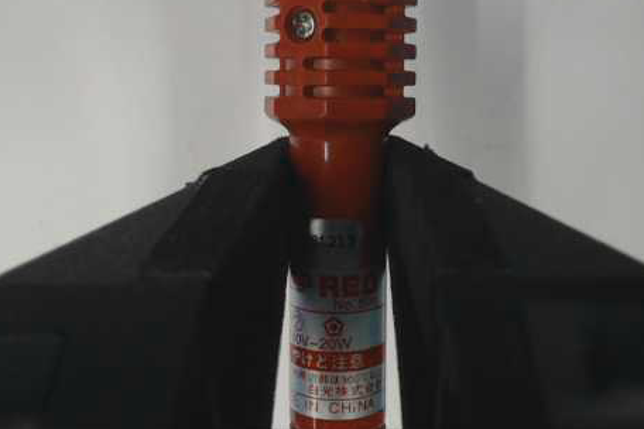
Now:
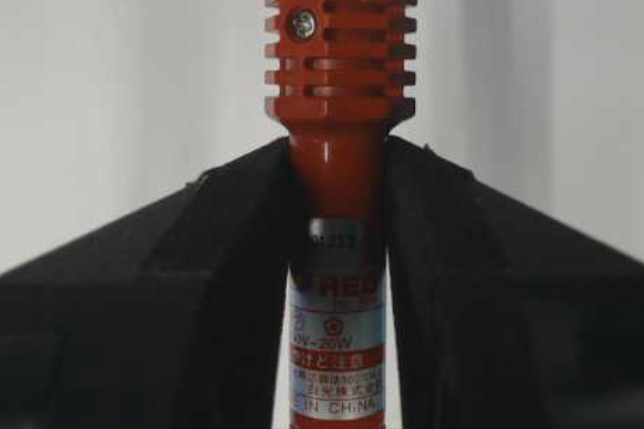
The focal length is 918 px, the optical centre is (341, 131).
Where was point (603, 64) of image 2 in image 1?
[643, 53]
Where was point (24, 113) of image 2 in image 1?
[17, 106]
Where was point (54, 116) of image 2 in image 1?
[49, 109]
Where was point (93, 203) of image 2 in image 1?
[93, 202]
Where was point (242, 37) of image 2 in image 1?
[252, 24]
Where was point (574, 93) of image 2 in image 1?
[610, 85]
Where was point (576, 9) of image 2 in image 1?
out of view
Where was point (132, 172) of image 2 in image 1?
[134, 169]
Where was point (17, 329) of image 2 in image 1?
on the gripper
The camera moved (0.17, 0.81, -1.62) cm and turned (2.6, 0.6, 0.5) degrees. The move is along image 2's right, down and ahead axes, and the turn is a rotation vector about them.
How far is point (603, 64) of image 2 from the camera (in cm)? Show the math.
Same point in image 1: (643, 53)
Lens distortion: small
Without the rotation = (643, 53) rotated by (-2.6, -0.6, -0.5) degrees = (631, 92)
Shift in x = 631 - 603 = 28 px
Pixels from centre = 631 - 341 = 290 px
Depth = (focal length · move right - pixels from centre · move ahead) / shift = (918 · 0.17 - 290 · (-1.62)) / 28 = (156.06 - (-469.8)) / 28 = 625.86 / 28 = 22.4 cm
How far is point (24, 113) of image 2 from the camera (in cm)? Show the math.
Same point in image 1: (17, 106)
Lens distortion: small
Without the rotation = (17, 106) rotated by (-2.6, -0.6, -0.5) degrees = (6, 151)
Shift in y = 151 - 113 = 38 px
Pixels from centre = 151 - 131 = 20 px
Depth = (focal length · move down - pixels from centre · move ahead) / shift = (918 · 0.81 - 20 · (-1.62)) / 38 = (743.58 - (-32.4)) / 38 = 775.98 / 38 = 20.4 cm
